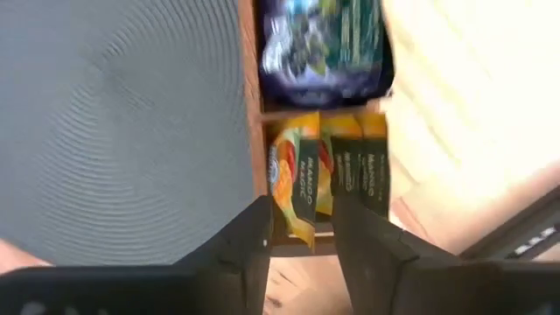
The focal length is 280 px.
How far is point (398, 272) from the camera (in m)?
0.061
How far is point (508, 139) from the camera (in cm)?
20.0
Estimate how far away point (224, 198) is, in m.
0.226
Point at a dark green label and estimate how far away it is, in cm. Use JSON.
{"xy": [304, 192], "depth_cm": 14.2}
